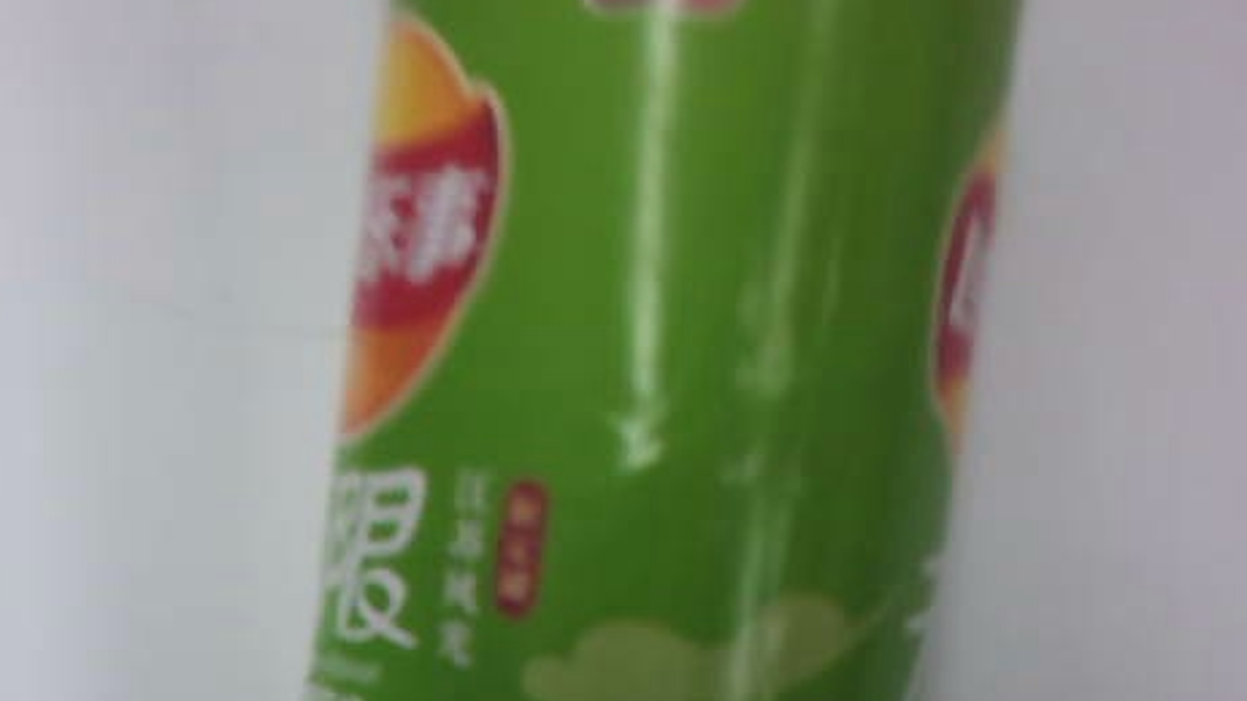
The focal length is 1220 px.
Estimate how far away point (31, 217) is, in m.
0.203
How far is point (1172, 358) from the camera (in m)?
0.157
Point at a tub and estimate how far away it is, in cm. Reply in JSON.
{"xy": [666, 548], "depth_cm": 10.6}
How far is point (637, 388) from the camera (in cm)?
10.6
